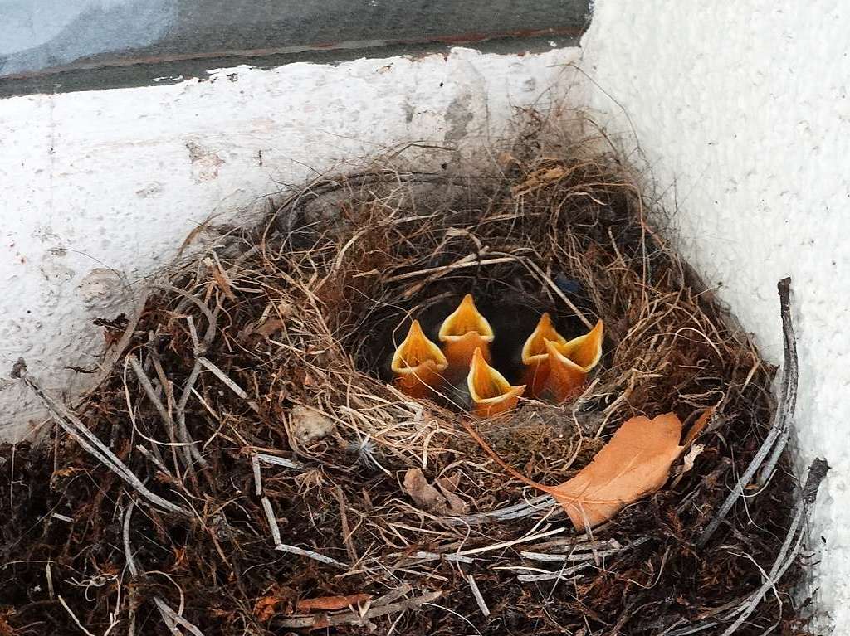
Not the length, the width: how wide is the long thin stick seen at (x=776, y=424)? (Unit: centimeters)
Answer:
0.4
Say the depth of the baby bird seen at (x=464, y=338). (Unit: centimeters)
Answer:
38.6
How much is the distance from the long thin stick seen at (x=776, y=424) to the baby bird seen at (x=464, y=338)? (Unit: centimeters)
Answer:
9.7
